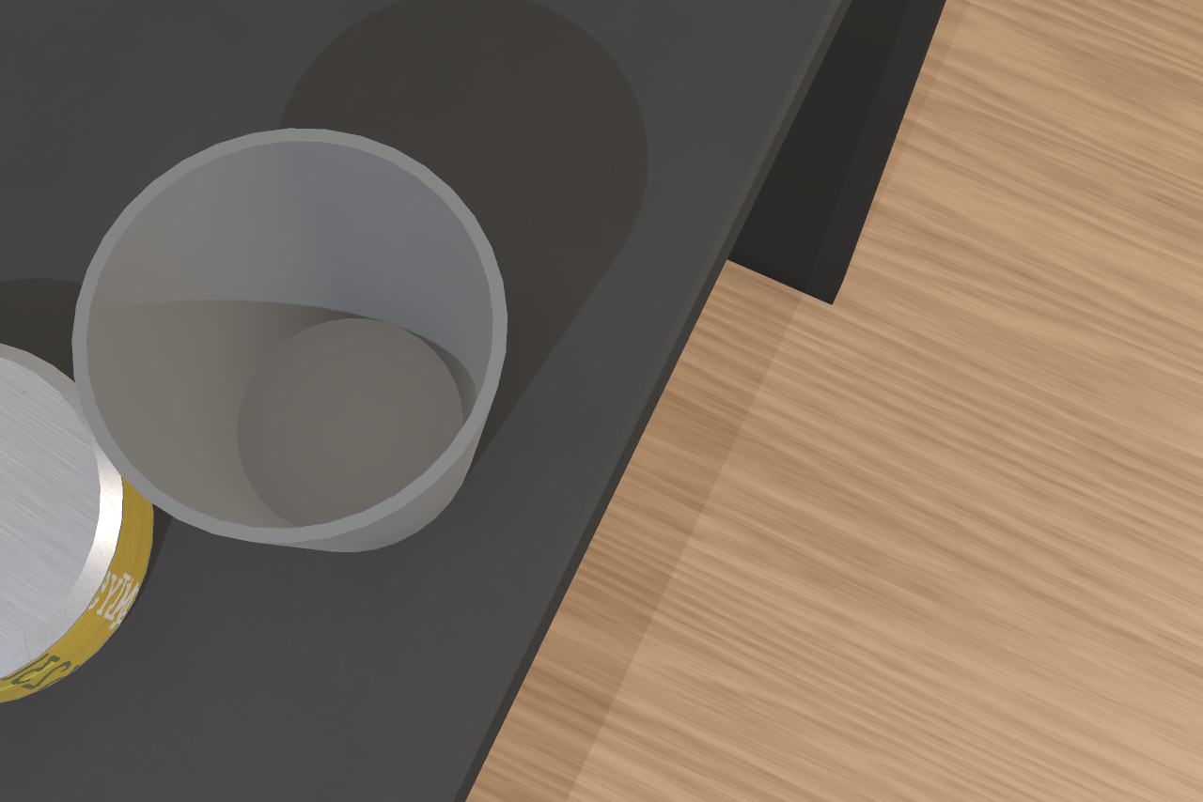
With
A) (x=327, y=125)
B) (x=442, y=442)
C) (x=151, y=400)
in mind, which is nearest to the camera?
(x=151, y=400)

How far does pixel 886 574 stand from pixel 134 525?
2.861ft

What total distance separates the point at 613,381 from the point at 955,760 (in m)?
0.822

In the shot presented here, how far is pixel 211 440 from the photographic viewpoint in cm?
40.9

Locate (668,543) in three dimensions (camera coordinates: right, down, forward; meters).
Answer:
(0.048, 0.103, 1.220)

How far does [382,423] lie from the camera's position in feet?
1.402

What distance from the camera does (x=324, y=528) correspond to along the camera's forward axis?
33.9 cm

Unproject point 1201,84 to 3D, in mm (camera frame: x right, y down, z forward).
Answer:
(465, -246, 1311)

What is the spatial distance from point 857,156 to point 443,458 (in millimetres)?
721

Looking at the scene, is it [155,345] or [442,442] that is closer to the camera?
[155,345]

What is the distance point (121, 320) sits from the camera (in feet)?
1.200

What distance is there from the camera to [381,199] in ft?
1.237

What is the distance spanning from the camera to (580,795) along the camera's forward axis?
3.849 feet

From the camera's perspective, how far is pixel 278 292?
16.32 inches

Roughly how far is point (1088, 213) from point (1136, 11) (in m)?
0.177

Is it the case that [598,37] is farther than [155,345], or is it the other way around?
[598,37]

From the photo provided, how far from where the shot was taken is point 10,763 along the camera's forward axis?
16.13 inches

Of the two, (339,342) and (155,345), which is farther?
(339,342)

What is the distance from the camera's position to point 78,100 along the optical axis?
17.98 inches

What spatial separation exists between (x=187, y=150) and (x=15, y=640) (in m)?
0.142

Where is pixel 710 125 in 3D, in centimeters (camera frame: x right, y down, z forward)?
(2.9, -7.4, 45.2)

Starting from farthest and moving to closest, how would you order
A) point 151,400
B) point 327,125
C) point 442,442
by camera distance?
point 327,125 > point 442,442 > point 151,400

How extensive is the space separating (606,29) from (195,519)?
0.631ft
